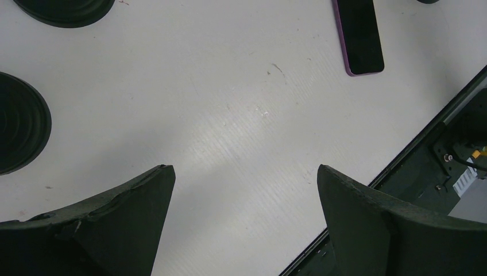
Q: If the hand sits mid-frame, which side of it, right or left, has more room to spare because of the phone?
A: left
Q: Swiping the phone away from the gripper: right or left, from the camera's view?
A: right
